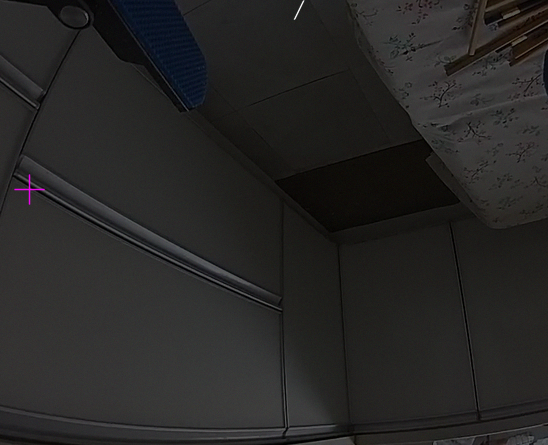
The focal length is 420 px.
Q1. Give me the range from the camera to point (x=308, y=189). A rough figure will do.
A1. 51in.

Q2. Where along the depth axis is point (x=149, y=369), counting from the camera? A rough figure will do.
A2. 25in.

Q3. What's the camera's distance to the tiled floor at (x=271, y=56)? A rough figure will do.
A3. 33in.

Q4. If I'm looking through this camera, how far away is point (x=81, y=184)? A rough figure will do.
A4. 24in.

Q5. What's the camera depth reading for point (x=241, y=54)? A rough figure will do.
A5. 33in.

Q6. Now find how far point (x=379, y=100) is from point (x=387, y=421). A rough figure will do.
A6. 36in.

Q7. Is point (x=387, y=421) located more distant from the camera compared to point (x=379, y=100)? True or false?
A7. True.

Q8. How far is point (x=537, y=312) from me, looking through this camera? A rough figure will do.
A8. 40in.

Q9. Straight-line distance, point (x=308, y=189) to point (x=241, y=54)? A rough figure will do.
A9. 22in.

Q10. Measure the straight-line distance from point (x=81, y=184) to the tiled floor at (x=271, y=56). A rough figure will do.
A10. 18in.

